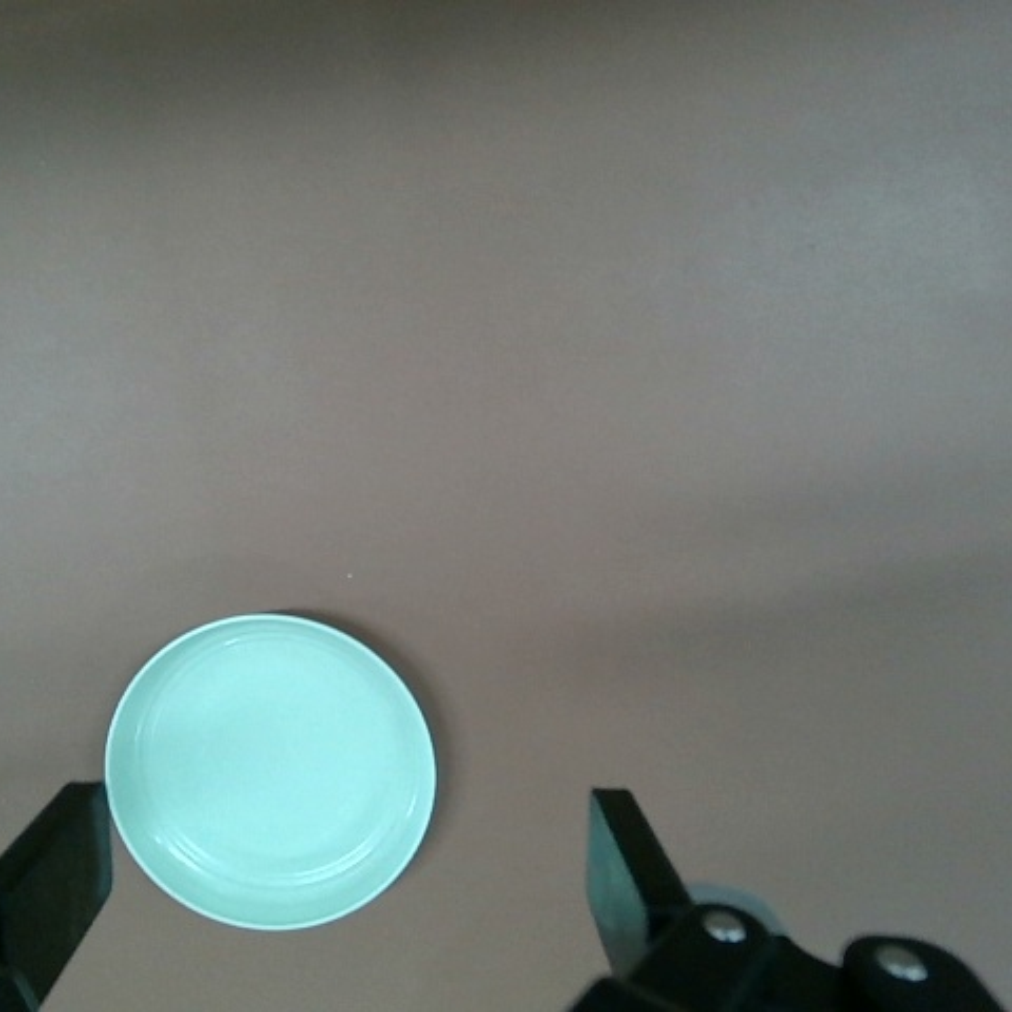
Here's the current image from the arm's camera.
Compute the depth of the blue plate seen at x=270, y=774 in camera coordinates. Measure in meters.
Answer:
0.51
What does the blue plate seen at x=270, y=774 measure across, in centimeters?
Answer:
20
